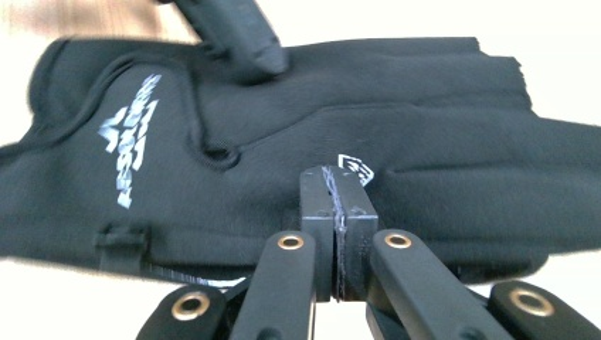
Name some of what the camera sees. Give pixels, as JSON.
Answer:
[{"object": "glove", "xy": [438, 128]}]

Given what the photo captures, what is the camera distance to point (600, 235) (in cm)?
10.1

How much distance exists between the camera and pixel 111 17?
17.6cm

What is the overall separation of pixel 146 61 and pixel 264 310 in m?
0.145

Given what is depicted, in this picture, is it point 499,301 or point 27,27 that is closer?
point 499,301

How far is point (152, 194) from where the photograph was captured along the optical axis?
98 mm

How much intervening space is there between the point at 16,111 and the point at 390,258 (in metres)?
0.178

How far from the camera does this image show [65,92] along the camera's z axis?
136 mm

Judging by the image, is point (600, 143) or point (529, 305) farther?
point (600, 143)

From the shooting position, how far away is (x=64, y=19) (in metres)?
0.175

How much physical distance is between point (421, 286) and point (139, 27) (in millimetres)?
191

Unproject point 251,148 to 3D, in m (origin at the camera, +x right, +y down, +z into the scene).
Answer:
(-0.018, -0.008, 0.115)

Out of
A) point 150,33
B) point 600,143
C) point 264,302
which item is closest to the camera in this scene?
point 264,302

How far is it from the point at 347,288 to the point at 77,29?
0.654 feet

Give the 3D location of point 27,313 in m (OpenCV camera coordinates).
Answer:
(-0.102, 0.054, 0.114)

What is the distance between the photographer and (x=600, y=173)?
12.3 cm

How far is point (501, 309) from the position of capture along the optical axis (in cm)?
5.4

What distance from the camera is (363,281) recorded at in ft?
0.262
